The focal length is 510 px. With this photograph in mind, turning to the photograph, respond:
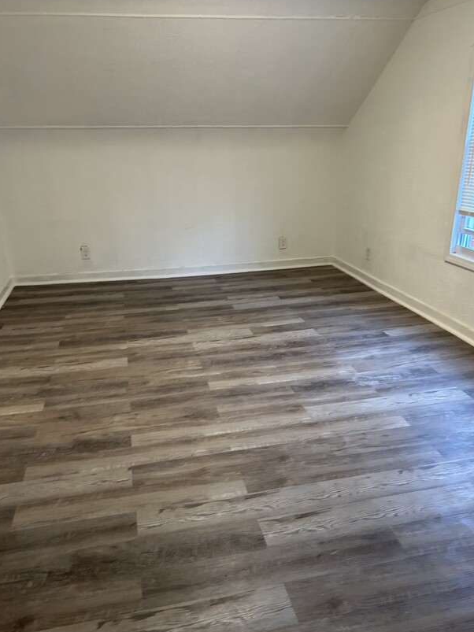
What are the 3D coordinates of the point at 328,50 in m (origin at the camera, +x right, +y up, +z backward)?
(0.69, 1.98, -3.80)

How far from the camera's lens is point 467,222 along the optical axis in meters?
3.29

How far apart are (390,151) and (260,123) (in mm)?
1175

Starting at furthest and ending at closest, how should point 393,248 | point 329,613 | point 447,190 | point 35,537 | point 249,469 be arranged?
point 393,248 > point 447,190 > point 249,469 > point 35,537 > point 329,613

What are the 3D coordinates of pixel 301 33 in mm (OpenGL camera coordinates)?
(455, 2003, -3610)

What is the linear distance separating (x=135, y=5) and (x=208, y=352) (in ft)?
7.34

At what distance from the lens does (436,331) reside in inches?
136

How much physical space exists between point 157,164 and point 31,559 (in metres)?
3.50

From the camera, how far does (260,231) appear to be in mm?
4888

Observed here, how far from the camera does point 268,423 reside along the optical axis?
2439mm

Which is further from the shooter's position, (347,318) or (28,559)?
(347,318)

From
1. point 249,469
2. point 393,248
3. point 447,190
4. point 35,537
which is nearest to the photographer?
point 35,537

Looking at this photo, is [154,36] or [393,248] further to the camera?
[393,248]

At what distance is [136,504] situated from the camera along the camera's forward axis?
1.92 m

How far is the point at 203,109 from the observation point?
4210 millimetres

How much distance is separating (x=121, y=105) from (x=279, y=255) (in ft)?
6.52

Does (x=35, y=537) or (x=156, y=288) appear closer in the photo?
(x=35, y=537)

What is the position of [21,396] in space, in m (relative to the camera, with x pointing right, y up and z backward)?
(-1.14, -0.43, -2.71)

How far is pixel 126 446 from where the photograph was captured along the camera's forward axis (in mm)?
2276

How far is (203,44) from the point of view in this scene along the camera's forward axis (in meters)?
3.60

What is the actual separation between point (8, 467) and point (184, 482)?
0.76 meters

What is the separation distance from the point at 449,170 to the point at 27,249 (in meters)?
3.44

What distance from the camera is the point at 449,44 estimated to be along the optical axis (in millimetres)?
3228
